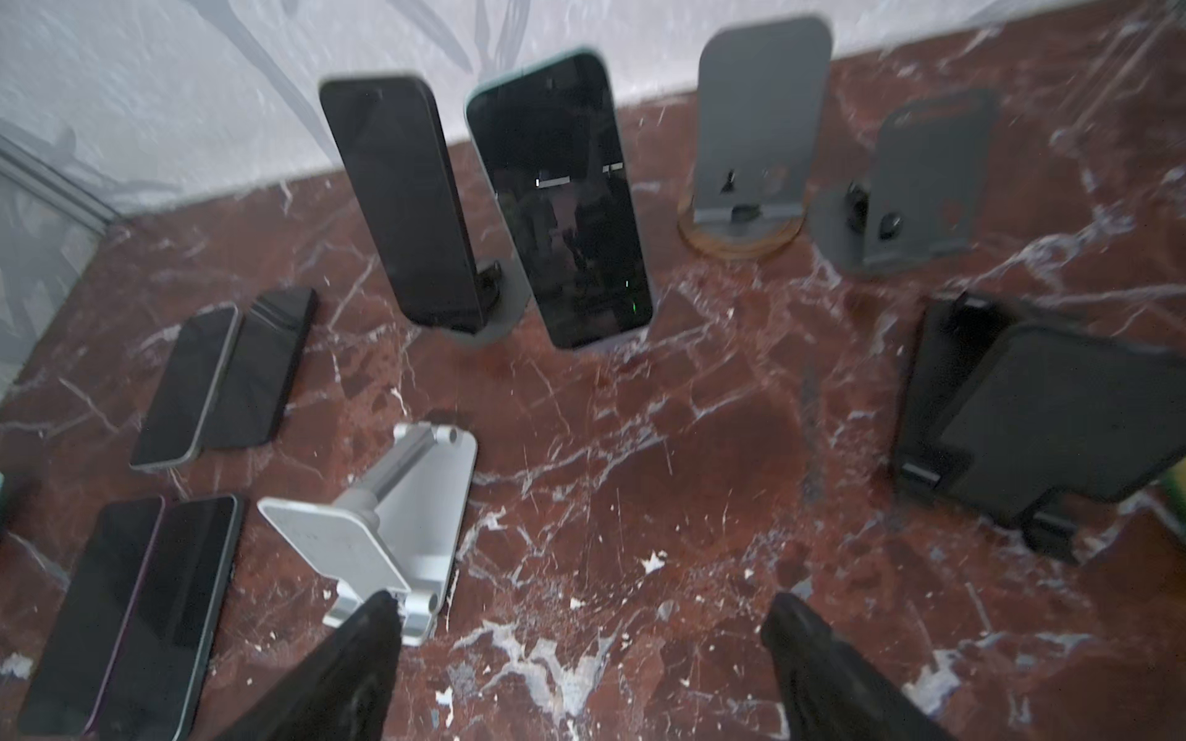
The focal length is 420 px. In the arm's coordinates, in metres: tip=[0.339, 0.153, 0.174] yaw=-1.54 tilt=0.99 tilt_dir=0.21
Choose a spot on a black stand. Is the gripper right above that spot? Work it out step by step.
Black stand: pixel (1039, 412)
Where the gripper would land: (650, 613)
Gap right in the image ~ 0.172 m
Gap up in the image ~ 0.067 m
Image right, in the arm's axes = (cos(yaw), sin(yaw)) = (cos(-1.54), sin(-1.54)) = (0.031, -1.000)
Image up, in the arm's axes = (-sin(yaw), cos(yaw)) = (1.000, 0.031)
Move = gap right * image right + gap up * image up = 0.172 * (0.031, -1.000) + 0.067 * (1.000, 0.031) = (0.072, -0.170) m
Target = tip + move = (0.339, 0.153) + (0.072, -0.170) = (0.411, -0.017) m
Length of the move = sqrt(0.072**2 + (-0.170)**2) = 0.185 m
Lined up (within 0.02 m)? 0.185 >= 0.02, so no
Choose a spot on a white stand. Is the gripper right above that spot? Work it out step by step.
White stand: pixel (377, 541)
Where the gripper would land: (650, 613)
Gap right in the image ~ -0.119 m
Gap up in the image ~ 0.030 m
Image right, in the arm's axes = (cos(yaw), sin(yaw)) = (cos(-1.54), sin(-1.54)) = (0.031, -1.000)
Image up, in the arm's axes = (-sin(yaw), cos(yaw)) = (1.000, 0.031)
Move = gap right * image right + gap up * image up = -0.119 * (0.031, -1.000) + 0.030 * (1.000, 0.031) = (0.026, 0.120) m
Target = tip + move = (0.339, 0.153) + (0.026, 0.120) = (0.365, 0.273) m
Length of the move = sqrt(0.026**2 + 0.120**2) = 0.123 m
Lined up (within 0.02 m)? 0.123 >= 0.02, so no
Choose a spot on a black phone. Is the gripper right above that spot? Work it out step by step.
Black phone: pixel (265, 356)
Where the gripper would land: (650, 613)
Gap right in the image ~ -0.326 m
Gap up in the image ~ 0.193 m
Image right, in the arm's axes = (cos(yaw), sin(yaw)) = (cos(-1.54), sin(-1.54)) = (0.031, -1.000)
Image up, in the arm's axes = (-sin(yaw), cos(yaw)) = (1.000, 0.031)
Move = gap right * image right + gap up * image up = -0.326 * (0.031, -1.000) + 0.193 * (1.000, 0.031) = (0.183, 0.332) m
Target = tip + move = (0.339, 0.153) + (0.183, 0.332) = (0.522, 0.485) m
Length of the move = sqrt(0.183**2 + 0.332**2) = 0.379 m
Lined up (within 0.02 m)? 0.379 >= 0.02, so no
